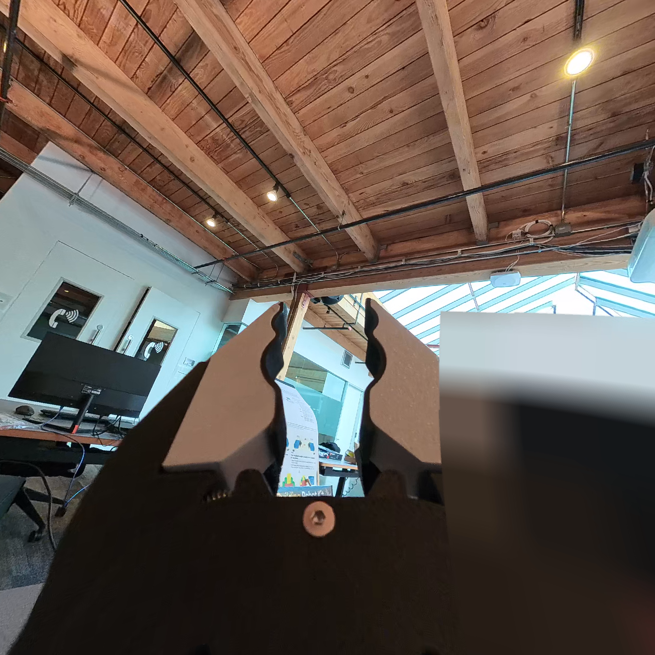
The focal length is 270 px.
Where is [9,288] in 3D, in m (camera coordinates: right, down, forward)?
(-3.665, -0.447, 3.169)

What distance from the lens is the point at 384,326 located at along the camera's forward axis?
110 mm

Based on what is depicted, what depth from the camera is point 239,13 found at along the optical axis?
6.028 ft

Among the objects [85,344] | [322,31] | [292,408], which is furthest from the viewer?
[322,31]

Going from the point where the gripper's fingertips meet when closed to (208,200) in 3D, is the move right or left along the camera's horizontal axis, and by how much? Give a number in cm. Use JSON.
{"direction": "left", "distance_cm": 160.3}

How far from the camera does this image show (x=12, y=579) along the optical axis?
4.484ft

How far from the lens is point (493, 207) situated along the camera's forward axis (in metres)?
2.70

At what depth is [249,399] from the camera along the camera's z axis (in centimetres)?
7.9

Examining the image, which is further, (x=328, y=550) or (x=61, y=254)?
(x=61, y=254)

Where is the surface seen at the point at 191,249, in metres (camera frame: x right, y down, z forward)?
(-2.369, -1.361, 4.776)

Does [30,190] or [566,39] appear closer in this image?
[566,39]

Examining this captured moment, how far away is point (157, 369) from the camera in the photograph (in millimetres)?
1660

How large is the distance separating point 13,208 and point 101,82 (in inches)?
81.89

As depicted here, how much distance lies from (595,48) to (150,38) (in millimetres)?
3012

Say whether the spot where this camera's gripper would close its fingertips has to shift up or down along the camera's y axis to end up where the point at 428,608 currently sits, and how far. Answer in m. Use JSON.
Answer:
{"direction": "down", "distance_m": 0.056}

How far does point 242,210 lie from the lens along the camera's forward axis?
3.38 metres

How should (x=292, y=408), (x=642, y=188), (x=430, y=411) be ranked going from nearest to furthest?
(x=430, y=411), (x=292, y=408), (x=642, y=188)

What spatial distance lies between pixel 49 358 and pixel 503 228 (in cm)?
362.9

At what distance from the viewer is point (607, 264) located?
227.2 centimetres

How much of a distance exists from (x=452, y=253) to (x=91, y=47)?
3.67 meters

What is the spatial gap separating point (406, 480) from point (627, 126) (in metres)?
3.04

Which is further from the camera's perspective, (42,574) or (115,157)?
(115,157)

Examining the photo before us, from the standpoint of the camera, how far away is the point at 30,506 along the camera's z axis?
5.758 ft

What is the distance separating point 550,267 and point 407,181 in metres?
1.52

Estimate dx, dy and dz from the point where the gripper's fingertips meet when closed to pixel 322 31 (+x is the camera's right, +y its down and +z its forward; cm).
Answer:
(-3.2, -193.7, 165.7)

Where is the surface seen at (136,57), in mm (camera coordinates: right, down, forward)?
(-1576, -2234, 2273)

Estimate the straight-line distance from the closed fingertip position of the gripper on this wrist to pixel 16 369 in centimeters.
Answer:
478.8
